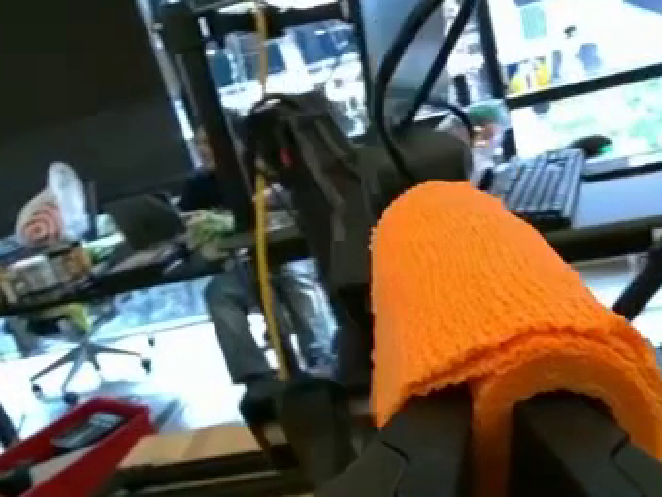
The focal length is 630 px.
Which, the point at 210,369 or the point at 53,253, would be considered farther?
the point at 210,369

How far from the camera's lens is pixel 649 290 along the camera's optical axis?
55.8 cm

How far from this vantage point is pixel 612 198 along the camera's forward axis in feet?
3.252

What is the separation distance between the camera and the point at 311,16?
1.181m

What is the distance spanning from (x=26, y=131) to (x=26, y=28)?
0.494 meters

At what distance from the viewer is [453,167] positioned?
362mm

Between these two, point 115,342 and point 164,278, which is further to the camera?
point 115,342

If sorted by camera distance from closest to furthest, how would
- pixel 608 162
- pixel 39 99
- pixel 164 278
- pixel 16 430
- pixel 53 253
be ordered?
pixel 608 162
pixel 164 278
pixel 53 253
pixel 16 430
pixel 39 99

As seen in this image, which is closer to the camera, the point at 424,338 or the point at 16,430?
the point at 424,338

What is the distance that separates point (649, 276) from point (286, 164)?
35.3 centimetres

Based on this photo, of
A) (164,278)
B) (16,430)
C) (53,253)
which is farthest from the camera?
(16,430)

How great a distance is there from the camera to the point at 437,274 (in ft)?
0.374

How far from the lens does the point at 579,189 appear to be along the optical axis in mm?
1085

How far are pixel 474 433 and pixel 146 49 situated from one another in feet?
11.313

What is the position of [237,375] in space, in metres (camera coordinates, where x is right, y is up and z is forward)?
(-0.410, -0.577, 2.881)

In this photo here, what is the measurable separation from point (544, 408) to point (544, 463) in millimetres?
12

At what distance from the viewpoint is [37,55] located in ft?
10.964

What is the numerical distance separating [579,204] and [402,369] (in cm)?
101.4

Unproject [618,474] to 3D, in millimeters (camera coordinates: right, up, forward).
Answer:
(30, -24, 61)

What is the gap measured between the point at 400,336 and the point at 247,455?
2.403 ft

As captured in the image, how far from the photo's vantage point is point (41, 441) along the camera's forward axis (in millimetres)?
2580

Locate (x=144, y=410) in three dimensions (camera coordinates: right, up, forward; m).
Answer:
(-0.738, -0.656, 2.601)

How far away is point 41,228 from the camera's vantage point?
10.701ft
